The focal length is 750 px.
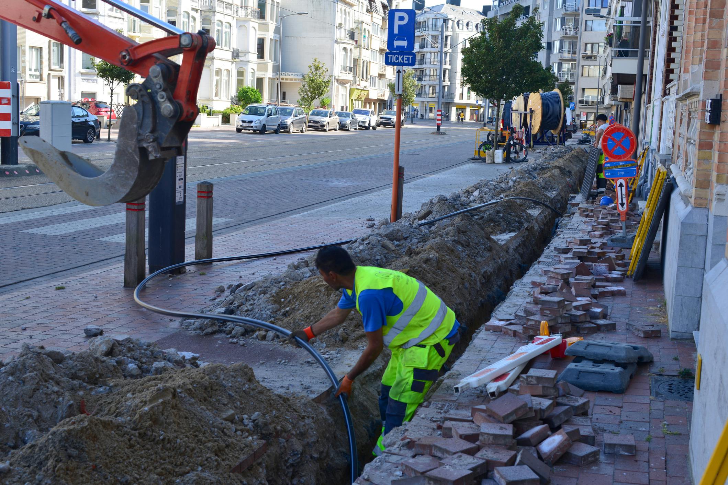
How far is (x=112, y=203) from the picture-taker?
4109 mm

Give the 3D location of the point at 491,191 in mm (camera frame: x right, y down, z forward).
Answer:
(2619, -1044, 15547)

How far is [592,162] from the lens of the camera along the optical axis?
1705 centimetres

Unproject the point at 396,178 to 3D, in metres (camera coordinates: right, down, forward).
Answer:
(0.53, -1.03, 12.20)

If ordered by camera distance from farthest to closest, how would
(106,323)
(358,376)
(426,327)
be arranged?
(106,323) > (358,376) > (426,327)

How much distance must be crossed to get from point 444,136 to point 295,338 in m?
49.9

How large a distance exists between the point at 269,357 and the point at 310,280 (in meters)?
1.43

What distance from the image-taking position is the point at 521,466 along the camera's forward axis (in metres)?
3.86

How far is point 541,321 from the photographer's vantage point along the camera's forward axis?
6586 millimetres

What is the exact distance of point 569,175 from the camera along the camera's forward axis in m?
21.2

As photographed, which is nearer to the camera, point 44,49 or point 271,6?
point 44,49

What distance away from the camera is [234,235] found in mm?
11586

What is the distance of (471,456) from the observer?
4000 mm

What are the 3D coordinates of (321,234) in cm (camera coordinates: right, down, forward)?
(-67, -12, 1181)

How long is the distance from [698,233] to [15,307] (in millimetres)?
6356

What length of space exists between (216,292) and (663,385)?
4.53 m

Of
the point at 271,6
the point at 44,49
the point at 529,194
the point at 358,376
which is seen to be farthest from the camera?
the point at 271,6

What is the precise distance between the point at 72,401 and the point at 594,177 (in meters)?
14.5

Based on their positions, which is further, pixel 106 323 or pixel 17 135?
pixel 17 135

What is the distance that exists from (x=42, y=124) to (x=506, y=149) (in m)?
18.6

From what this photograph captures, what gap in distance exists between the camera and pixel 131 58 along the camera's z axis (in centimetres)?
428

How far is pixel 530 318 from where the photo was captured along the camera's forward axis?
21.8 ft

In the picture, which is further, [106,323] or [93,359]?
[106,323]
